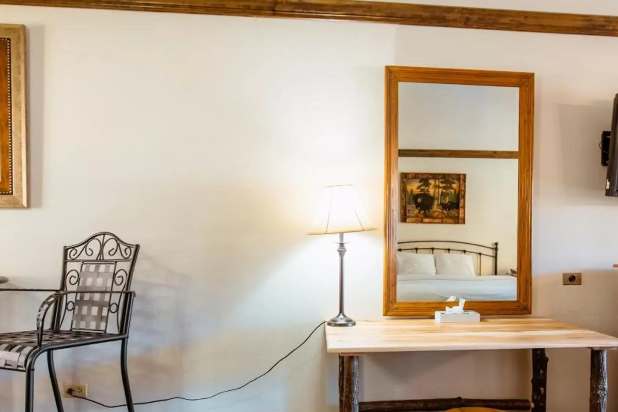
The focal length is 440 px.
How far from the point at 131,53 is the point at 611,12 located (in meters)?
2.64

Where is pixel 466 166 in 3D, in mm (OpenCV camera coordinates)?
(865, -204, 2338)

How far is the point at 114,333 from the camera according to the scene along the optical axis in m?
2.22

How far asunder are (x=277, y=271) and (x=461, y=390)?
47.9 inches

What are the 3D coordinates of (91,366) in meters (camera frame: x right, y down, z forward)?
(-1.09, 0.84, 2.37)

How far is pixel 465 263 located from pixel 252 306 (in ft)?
3.84

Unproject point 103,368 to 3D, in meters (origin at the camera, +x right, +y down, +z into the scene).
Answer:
(-1.03, 0.85, 2.37)

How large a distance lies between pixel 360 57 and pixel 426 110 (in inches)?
17.8

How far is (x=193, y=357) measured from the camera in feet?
7.72

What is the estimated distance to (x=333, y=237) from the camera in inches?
93.9

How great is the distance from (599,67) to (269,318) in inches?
91.7

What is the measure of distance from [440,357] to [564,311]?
768 mm

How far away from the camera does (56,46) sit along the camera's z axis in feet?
8.32

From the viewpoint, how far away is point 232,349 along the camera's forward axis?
2.34 meters

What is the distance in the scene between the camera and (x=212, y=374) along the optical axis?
234cm

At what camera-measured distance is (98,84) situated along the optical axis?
98.8 inches

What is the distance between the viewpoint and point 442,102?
7.86ft

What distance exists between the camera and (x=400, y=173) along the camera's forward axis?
7.73 feet
